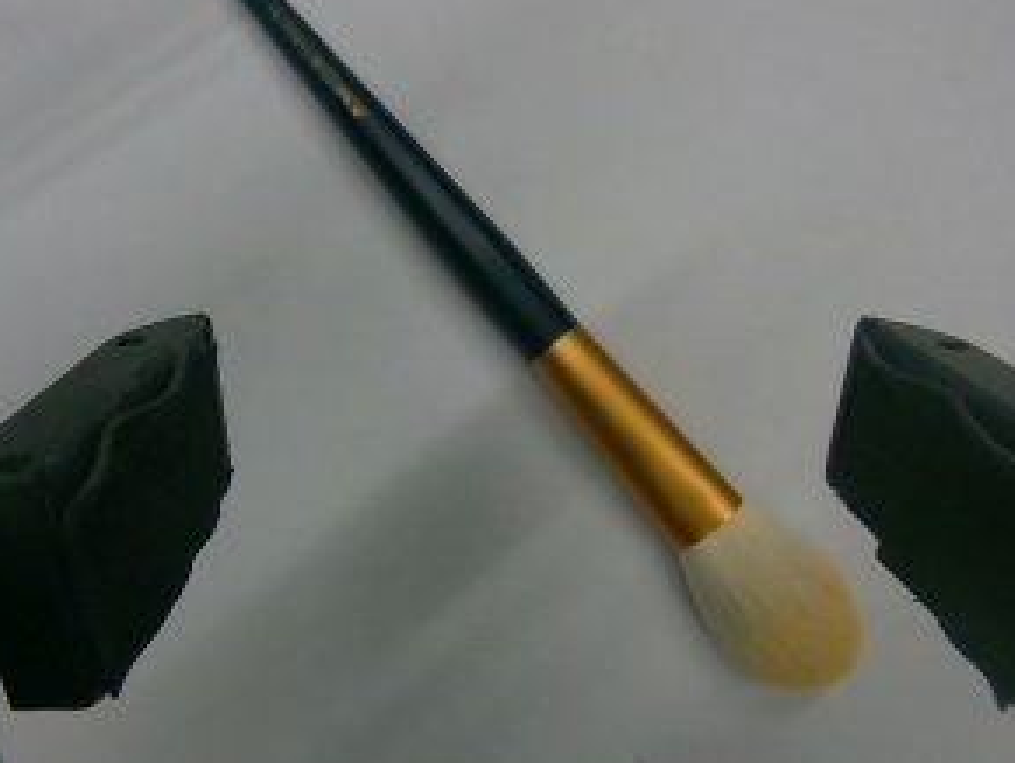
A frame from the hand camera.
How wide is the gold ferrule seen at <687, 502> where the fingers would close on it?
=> 15 millimeters.
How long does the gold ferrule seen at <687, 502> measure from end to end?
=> 48 millimeters.
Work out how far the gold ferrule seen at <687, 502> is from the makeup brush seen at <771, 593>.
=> 25 millimeters.
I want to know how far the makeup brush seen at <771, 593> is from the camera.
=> 152 millimeters.
